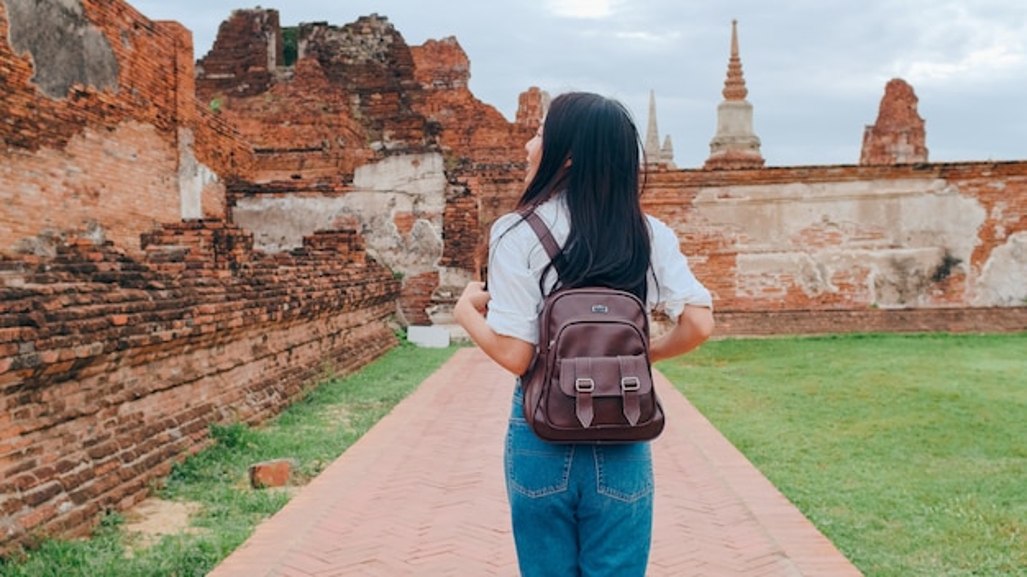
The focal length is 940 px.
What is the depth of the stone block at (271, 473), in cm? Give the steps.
Endpoints: (249, 476), (292, 472)
Actual size ≈ 24.5 cm
Size in the image = √((292 − 249)² + (476 − 472)²) = 43 px
Depth = focal length × actual size / size in the image = 940 × 24.5 / 43 = 535.6 cm
